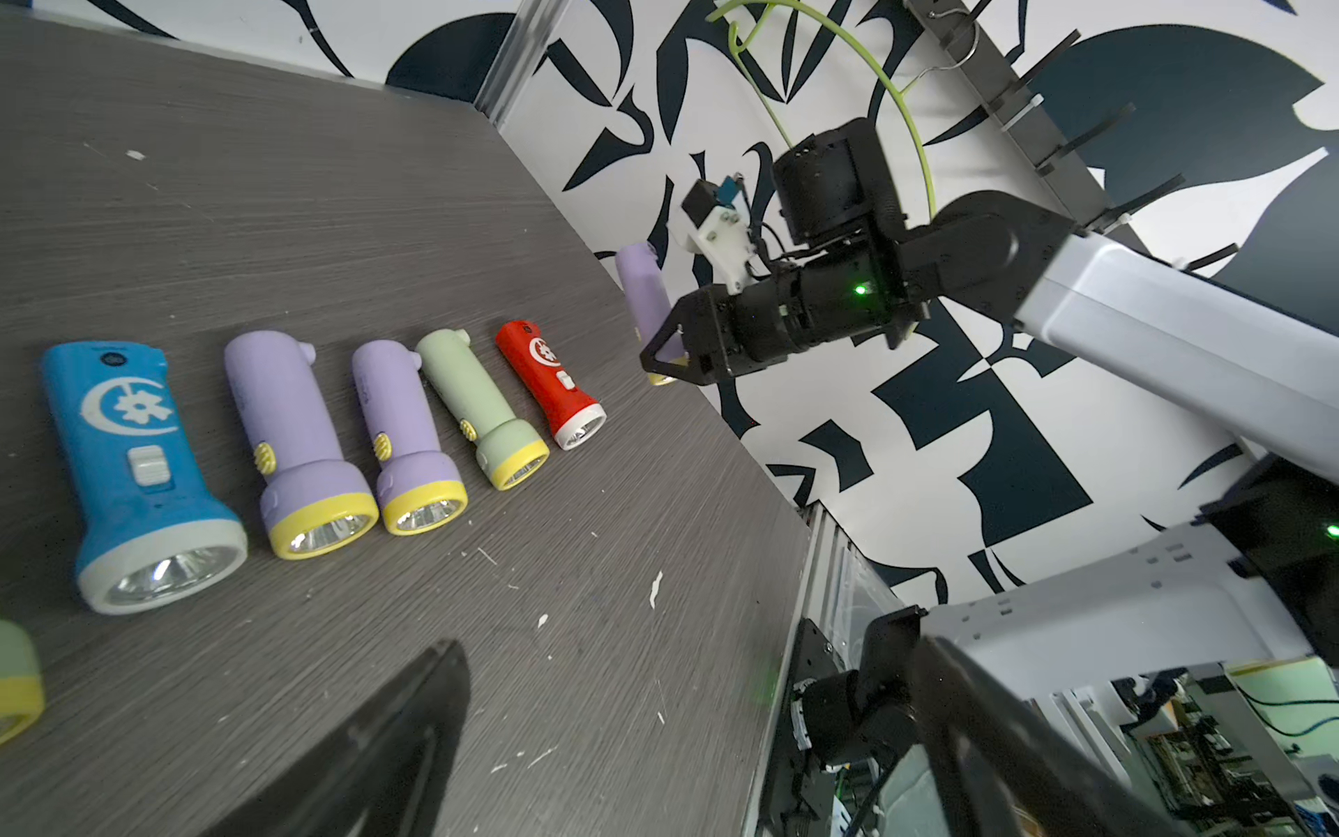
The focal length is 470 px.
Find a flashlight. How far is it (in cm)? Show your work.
Location: (318, 507)
Edges: (264, 330), (331, 550)
Span in the image = √((331 - 264)² + (550 - 330)²) = 230 px
Real span ≈ 12.2 cm
Depth = focal length · real span / span in the image = 470 · 12.2 / 230 = 24.9 cm
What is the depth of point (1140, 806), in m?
0.06
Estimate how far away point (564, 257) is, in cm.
59.8
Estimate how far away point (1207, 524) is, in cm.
28.9
